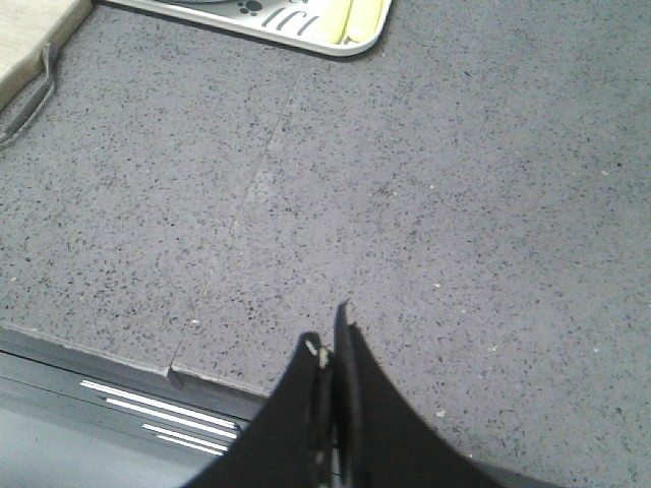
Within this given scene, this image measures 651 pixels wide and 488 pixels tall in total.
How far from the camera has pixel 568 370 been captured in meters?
0.27

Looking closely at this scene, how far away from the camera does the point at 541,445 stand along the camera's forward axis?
0.827 ft

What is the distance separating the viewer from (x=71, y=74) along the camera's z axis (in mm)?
362

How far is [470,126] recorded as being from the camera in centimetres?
36.0

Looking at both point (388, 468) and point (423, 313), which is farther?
point (423, 313)

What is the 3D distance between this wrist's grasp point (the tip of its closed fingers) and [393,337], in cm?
16.6

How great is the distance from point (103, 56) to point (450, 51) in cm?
26.5

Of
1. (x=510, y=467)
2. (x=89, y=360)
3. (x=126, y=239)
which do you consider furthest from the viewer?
(x=126, y=239)

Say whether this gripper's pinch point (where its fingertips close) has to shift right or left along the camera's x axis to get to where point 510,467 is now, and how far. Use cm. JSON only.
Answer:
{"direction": "right", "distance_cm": 8.8}

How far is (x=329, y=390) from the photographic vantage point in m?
0.09

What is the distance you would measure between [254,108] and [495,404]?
9.59 inches

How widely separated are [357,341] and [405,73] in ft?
1.04

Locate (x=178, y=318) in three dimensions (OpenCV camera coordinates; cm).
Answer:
(-7.9, 4.7, 27.4)

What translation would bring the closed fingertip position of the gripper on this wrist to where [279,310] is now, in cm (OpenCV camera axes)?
(-2.7, 1.2, 16.4)

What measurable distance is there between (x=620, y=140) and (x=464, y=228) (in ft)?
0.48

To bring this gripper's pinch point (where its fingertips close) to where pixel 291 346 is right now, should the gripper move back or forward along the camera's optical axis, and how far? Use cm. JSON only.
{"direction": "forward", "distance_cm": 15.4}

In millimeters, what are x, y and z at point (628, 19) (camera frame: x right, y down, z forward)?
(264, -183, 435)

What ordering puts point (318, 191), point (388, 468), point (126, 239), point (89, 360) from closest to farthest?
1. point (388, 468)
2. point (89, 360)
3. point (126, 239)
4. point (318, 191)

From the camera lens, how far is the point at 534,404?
10.33 inches

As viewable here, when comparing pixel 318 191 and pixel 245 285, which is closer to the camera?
pixel 245 285

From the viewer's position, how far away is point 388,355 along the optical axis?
0.27 meters

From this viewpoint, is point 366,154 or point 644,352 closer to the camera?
point 644,352

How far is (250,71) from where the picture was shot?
37.4 centimetres

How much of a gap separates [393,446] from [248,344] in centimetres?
20.8

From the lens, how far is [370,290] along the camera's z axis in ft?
0.95

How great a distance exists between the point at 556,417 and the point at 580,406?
1.5cm

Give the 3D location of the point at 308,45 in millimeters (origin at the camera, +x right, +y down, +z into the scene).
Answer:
(-10, -141, 380)
